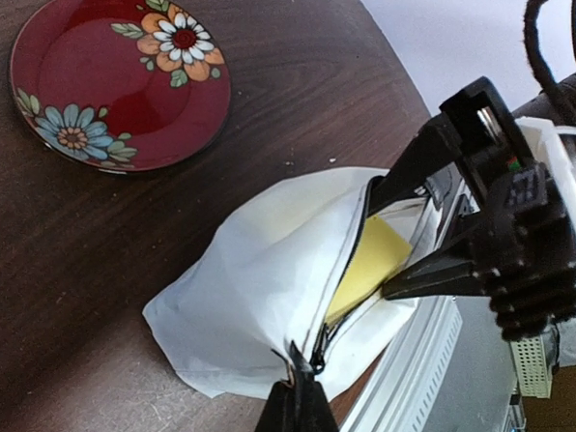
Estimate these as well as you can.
From the viewpoint of this shot, is the spot at pixel (360, 12) under 1 m away? Return a boolean.
Answer:
true
What's the camera's distance to the spot at pixel (134, 259)?
Answer:
It's roughly 0.173 m from the lens.
What's the depth of the spot at pixel (265, 414) in this frame?
Answer:
Roughly 0.071 m.
Depth of the spot at pixel (74, 148) from the viewer?
Answer:
0.150 m from the camera.
Need depth of the spot at pixel (326, 97) from the camera.
Answer:
The depth is 0.342 m.
